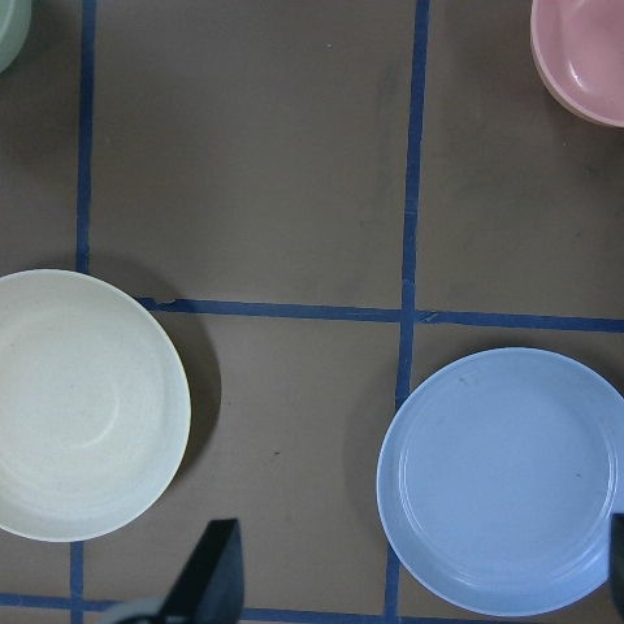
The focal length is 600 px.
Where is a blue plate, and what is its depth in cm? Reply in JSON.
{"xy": [514, 454], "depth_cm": 46.1}
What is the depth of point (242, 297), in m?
0.46
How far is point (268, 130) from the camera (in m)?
0.45
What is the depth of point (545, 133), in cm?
44.7
